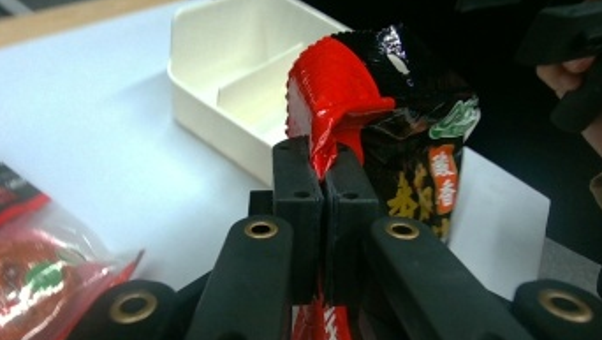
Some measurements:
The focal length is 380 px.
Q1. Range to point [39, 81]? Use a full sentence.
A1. Point [39, 81] is at a depth of 12.9 inches.

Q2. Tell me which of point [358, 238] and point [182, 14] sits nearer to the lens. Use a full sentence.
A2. Between point [358, 238] and point [182, 14], the one more in the foreground is point [358, 238].

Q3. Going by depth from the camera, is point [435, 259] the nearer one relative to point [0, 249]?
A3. Yes

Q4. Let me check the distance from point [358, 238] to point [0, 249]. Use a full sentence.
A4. Point [0, 249] lies at a distance from point [358, 238] of about 8.6 inches.

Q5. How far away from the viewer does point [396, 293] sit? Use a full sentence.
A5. Point [396, 293] appears at a camera distance of 2.5 inches.

